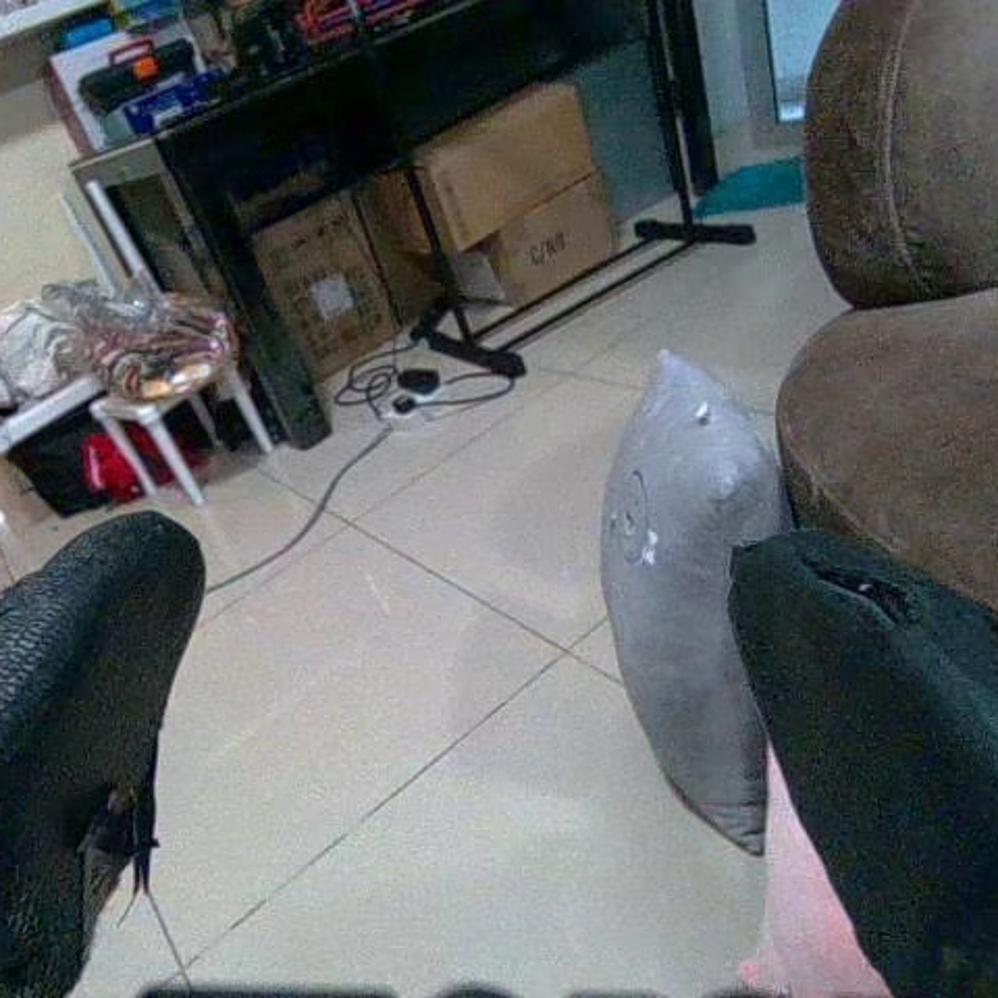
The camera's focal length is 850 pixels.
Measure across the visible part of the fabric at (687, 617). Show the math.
True span: about 40.0 cm
Edges: (674, 785), (706, 374)
Span in the image = sqrt((706 - 674)^2 + (785 - 374)^2) = 412 px
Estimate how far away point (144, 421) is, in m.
1.709
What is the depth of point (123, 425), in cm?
186.8
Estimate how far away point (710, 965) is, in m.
0.721
